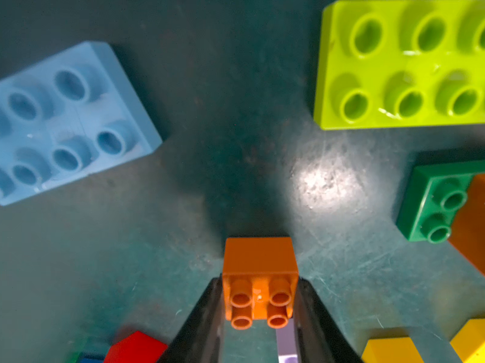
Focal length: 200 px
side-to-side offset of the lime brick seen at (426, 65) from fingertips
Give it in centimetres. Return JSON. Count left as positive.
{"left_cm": -4.8}

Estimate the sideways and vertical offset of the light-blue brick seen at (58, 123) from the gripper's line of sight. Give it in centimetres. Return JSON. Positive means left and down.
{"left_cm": 6.1, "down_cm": -7.4}

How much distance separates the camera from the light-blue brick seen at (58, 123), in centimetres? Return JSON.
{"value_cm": 6.1}

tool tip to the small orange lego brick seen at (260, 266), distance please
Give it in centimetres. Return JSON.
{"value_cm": 2.0}

